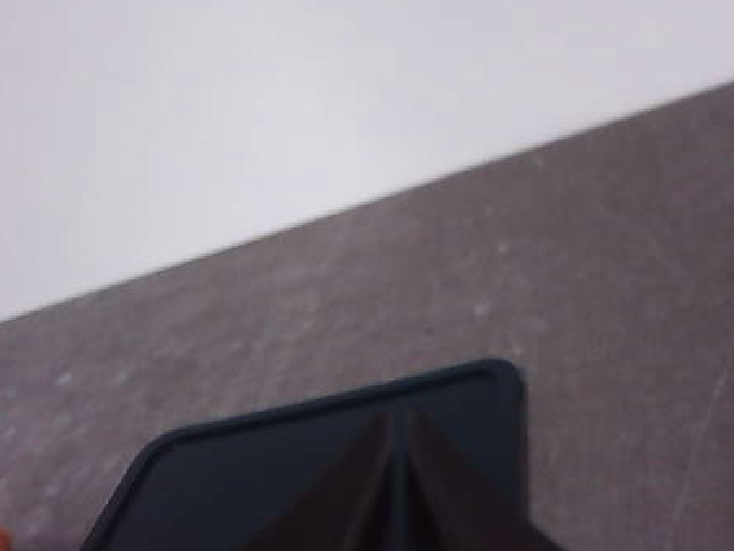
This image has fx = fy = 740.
I need the actual distance from the surface at x=447, y=289 to the black tray at pixel x=234, y=501, not the on-screen one. [metres] Leave out the unit.
0.221
what is distance between the surface at x=67, y=423 and the surface at x=545, y=77
[metres] Leave out the unit.
0.530
What is the distance between the camera and the black tray at pixel x=234, y=501, in metres? Leave out the unit.
0.430
Range to the surface at x=67, y=423, in metres? Leave out the unit.
0.624
